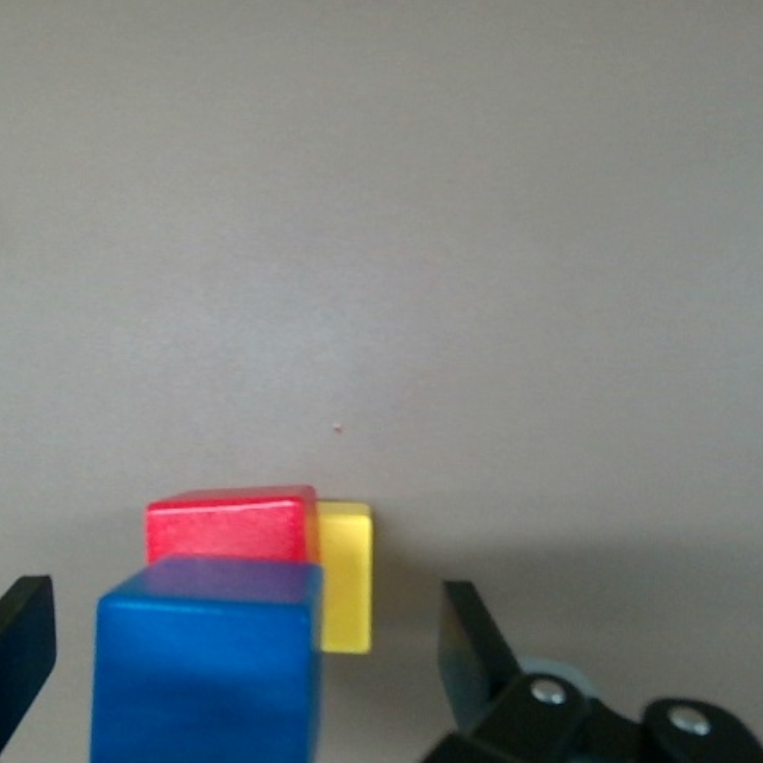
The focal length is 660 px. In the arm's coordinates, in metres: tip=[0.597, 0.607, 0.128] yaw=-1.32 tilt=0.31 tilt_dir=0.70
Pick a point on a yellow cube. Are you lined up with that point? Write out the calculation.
Yellow cube: pixel (345, 521)
Going straight down, the gripper lands at: (254, 597)
Gap right in the image ≈ 0.017 m
Gap up in the image ≈ 0.011 m
Image right, in the arm's axes = (cos(yaw), sin(yaw)) = (cos(-1.32), sin(-1.32)) = (0.248, -0.969)
Image up, in the arm's axes = (-sin(yaw), cos(yaw)) = (0.969, 0.248)
Move = gap right × image right + gap up × image up = 0.017 × (0.248, -0.969) + 0.011 × (0.969, 0.248) = (0.015, -0.014) m
Goal = tip + move = (0.597, 0.607) + (0.015, -0.014) = (0.612, 0.593) m
Distance to move = √(0.015² + (-0.014)²) = 0.021 m
Lined up (within 0.02 m)? 0.021 ≥ 0.02, so no
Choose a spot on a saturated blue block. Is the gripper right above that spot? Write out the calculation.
Saturated blue block: pixel (209, 643)
Going straight down, the gripper lands at: (254, 597)
Gap right in the image ≈ -0.005 m
Gap up in the image ≈ -0.004 m
Image right, in the arm's axes = (cos(yaw), sin(yaw)) = (cos(-1.32), sin(-1.32)) = (0.248, -0.969)
Image up, in the arm's axes = (-sin(yaw), cos(yaw)) = (0.969, 0.248)
Move = gap right × image right + gap up × image up = -0.005 × (0.248, -0.969) + (-0.004) × (0.969, 0.248) = (-0.005, 0.004) m
Goal = tip + move = (0.597, 0.607) + (-0.005, 0.004) = (0.592, 0.611) m
Distance to move = √((-0.005)² + 0.004²) = 0.006 m
Lined up (within 0.02 m)? 0.006 < 0.02, so yes
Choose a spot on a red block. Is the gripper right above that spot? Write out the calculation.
Red block: pixel (261, 521)
Going straight down, the gripper lands at: (254, 597)
Gap right in the image ≈ -0.004 m
Gap up in the image ≈ 0.016 m
Image right, in the arm's axes = (cos(yaw), sin(yaw)) = (cos(-1.32), sin(-1.32)) = (0.248, -0.969)
Image up, in the arm's axes = (-sin(yaw), cos(yaw)) = (0.969, 0.248)
Move = gap right × image right + gap up × image up = -0.004 × (0.248, -0.969) + 0.016 × (0.969, 0.248) = (0.015, 0.008) m
Goal = tip + move = (0.597, 0.607) + (0.015, 0.008) = (0.612, 0.615) m
Distance to move = √(0.015² + 0.008²) = 0.017 m
Lined up (within 0.02 m)? 0.017 < 0.02, so yes
